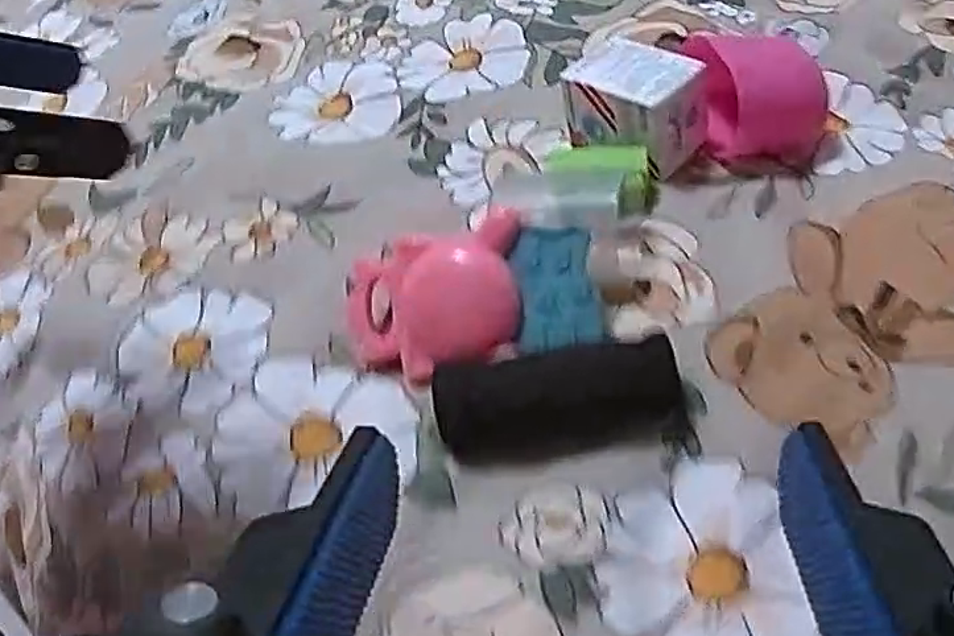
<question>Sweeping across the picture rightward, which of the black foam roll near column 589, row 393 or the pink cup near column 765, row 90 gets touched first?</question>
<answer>the black foam roll</answer>
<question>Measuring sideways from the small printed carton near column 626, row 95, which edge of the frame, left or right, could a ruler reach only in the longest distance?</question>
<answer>left</answer>
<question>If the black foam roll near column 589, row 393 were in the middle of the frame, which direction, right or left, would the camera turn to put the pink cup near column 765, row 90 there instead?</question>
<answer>right</answer>
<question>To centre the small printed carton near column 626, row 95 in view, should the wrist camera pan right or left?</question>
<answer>right</answer>
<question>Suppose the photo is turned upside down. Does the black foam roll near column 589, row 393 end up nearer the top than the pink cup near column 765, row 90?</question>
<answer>yes</answer>
